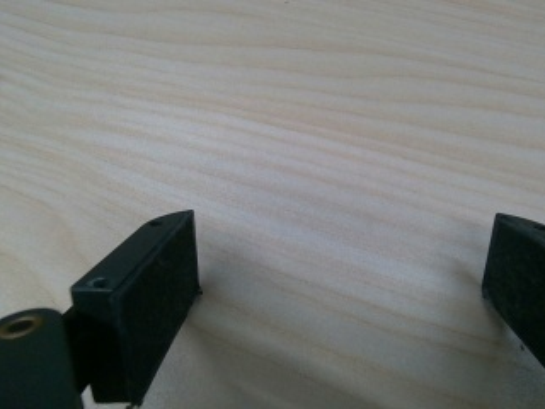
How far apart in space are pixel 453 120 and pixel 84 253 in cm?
12.6

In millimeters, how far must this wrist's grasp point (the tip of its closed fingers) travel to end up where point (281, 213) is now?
17

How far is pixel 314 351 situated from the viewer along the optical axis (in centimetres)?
9.2

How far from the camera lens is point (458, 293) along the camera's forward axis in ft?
0.313

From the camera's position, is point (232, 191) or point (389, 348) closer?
point (389, 348)

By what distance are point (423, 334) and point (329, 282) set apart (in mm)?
27

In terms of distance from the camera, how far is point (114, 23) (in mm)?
163

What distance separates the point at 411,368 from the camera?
8.8cm

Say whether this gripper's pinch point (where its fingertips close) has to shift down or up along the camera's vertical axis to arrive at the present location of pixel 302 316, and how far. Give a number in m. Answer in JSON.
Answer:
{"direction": "down", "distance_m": 0.021}

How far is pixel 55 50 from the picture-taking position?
156 millimetres

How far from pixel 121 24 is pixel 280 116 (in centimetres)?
8.6

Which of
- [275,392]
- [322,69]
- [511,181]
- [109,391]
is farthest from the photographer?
[322,69]

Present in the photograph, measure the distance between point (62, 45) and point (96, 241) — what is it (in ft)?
0.311

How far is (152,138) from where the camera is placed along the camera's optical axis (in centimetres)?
13.0

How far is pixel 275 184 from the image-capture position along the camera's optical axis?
0.384 ft

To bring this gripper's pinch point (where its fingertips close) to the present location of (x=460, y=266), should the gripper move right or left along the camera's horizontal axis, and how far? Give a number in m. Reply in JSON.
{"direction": "right", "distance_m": 0.034}

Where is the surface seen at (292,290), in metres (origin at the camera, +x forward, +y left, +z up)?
(0.100, -0.006, -0.023)

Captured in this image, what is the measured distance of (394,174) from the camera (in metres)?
0.115

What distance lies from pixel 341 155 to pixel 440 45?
2.76 inches

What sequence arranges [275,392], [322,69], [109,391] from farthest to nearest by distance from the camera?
[322,69] > [275,392] > [109,391]

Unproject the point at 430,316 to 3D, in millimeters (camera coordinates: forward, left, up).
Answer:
(93, -41, -29)

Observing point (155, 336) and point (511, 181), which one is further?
point (511, 181)

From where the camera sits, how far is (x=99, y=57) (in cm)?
15.3

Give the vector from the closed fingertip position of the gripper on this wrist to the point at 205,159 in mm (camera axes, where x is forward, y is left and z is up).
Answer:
(13, 40, 23)

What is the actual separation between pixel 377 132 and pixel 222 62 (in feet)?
0.220

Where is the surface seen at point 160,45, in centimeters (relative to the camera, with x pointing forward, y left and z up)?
(15.4, 4.5, 6.5)

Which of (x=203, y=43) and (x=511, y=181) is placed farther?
(x=203, y=43)
